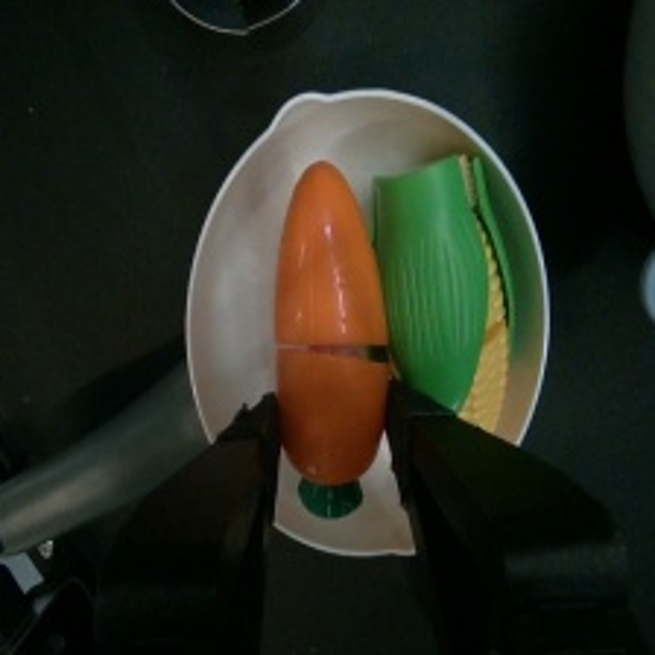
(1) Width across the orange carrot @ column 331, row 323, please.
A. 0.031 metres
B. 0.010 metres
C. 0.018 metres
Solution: A
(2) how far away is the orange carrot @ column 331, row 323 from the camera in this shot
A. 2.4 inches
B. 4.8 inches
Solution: B
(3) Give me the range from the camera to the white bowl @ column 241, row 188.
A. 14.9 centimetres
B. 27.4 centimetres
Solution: A
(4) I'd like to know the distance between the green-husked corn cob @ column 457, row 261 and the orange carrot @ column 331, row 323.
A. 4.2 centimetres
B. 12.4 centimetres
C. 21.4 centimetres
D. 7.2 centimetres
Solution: A
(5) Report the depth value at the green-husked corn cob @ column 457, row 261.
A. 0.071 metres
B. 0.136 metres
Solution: B
